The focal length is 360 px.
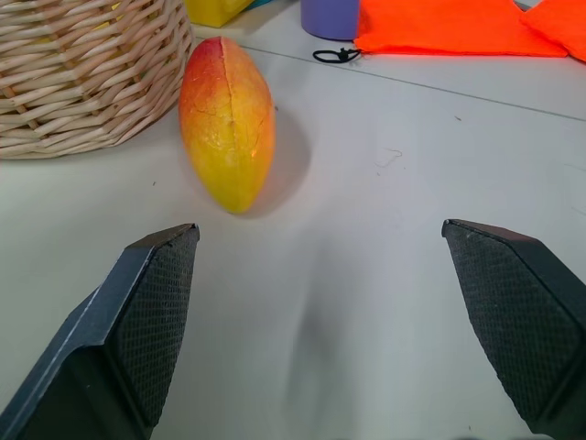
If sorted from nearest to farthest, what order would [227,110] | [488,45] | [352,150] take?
[227,110], [352,150], [488,45]

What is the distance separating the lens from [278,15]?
390 millimetres

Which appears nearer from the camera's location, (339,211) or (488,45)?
(339,211)

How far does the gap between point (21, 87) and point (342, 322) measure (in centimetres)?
19.5

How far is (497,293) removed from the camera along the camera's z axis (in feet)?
0.253

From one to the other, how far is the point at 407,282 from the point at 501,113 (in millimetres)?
190

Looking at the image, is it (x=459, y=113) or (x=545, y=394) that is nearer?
(x=545, y=394)

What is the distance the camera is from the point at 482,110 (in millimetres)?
280

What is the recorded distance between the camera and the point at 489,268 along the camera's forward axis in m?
0.080

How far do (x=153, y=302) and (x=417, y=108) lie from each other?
26.2cm

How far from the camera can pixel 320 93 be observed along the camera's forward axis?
287 millimetres

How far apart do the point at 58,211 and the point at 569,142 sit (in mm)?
338

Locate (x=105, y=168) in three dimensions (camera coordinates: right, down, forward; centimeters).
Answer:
(-11.5, -3.3, 22.6)

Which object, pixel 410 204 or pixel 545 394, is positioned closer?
pixel 545 394

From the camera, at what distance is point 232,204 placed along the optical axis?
182 millimetres

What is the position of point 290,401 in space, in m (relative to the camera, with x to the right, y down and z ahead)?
(0.001, 0.069, 0.137)

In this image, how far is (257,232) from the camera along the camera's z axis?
0.192 metres

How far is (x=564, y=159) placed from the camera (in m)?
0.242

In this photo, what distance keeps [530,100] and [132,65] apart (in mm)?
300

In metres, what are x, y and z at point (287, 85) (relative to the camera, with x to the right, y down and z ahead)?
(0.000, -0.109, 0.293)

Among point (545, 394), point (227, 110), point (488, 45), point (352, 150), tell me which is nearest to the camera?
point (545, 394)

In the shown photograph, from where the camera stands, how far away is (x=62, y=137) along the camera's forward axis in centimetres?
20.2

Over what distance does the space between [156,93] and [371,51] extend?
202mm
